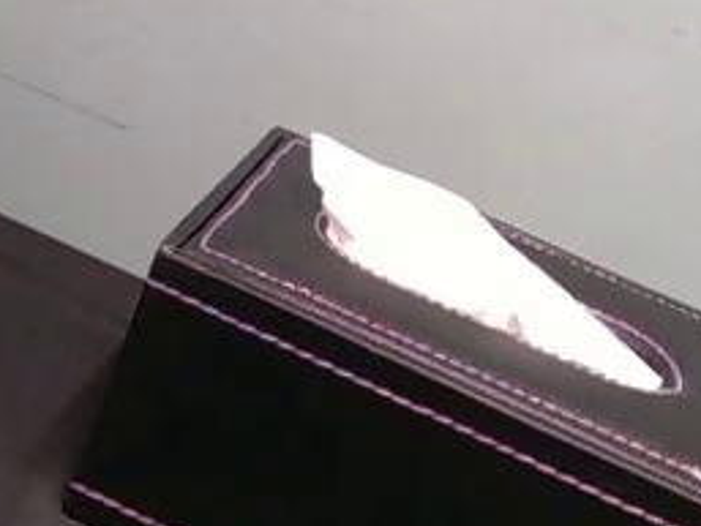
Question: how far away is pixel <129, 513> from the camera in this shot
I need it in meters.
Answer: about 0.307 meters

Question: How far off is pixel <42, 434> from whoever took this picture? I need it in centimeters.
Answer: about 33.7 centimeters

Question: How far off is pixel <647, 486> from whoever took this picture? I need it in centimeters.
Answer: about 27.4 centimeters

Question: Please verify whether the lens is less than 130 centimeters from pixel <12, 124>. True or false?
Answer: true

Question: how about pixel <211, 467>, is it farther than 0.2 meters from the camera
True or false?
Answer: true

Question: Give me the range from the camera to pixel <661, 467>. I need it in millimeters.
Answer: about 280 millimeters

